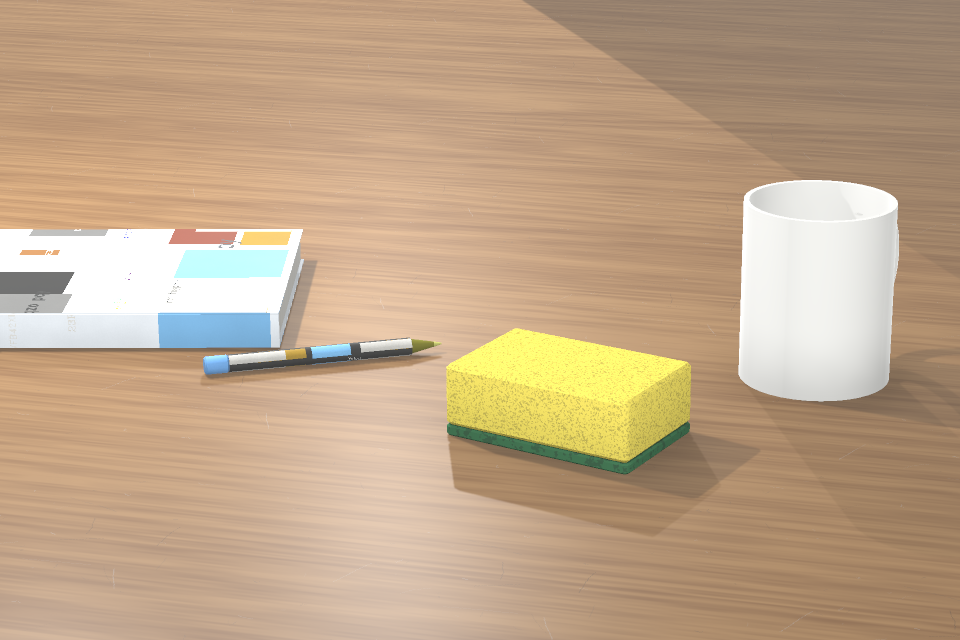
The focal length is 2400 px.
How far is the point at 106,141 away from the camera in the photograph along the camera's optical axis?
73.61 inches

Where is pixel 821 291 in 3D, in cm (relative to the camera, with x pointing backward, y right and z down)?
(-130.3, 18.6, -1.5)

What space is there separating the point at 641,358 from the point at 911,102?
0.78 meters

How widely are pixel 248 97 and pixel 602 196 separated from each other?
41.6 centimetres

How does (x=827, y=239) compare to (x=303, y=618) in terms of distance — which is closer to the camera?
(x=303, y=618)

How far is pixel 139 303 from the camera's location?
4.672ft

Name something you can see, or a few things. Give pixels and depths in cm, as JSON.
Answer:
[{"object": "mug", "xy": [817, 289], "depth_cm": 130.3}]

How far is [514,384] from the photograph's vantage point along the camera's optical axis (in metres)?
1.25

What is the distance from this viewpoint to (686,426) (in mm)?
1275

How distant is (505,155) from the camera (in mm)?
1822

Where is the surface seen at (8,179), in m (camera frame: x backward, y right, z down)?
(-1.767, -0.347, -0.104)

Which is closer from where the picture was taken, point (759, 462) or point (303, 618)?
point (303, 618)

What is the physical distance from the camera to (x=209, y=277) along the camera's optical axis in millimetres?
1471

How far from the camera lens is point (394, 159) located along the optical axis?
5.950 feet

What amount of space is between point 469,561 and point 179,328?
0.35 metres

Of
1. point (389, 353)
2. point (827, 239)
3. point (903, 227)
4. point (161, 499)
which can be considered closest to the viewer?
point (161, 499)

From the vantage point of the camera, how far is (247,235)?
5.099 ft

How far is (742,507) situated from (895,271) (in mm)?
268
